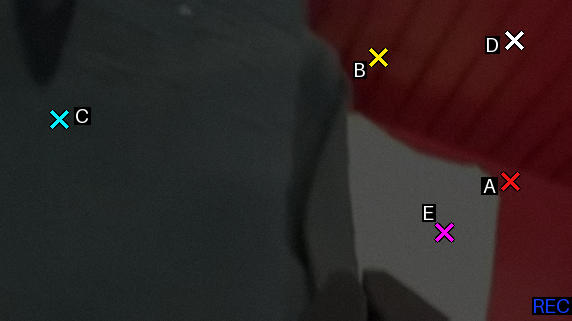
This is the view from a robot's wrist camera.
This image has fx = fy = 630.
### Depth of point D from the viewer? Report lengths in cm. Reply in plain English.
It's 48.8 cm away.

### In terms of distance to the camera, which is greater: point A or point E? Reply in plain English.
Point A, I'd say.

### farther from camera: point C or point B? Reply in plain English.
Point B is further.

